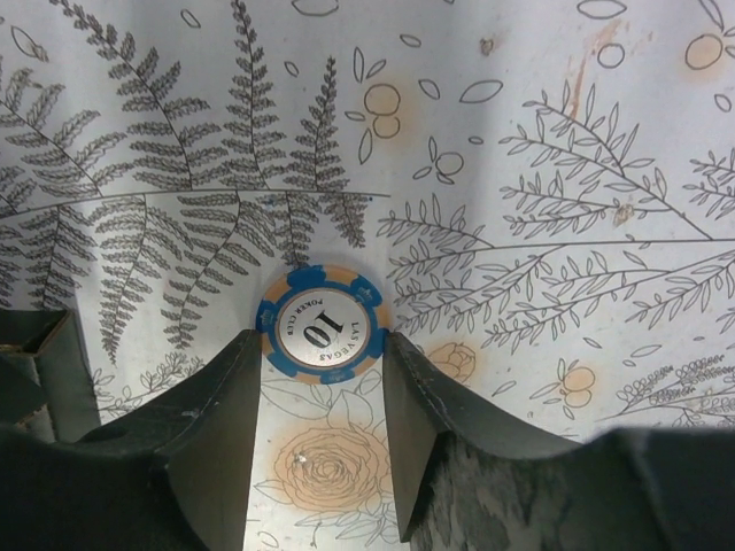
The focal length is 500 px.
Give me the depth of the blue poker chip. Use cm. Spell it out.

Fifteen centimetres

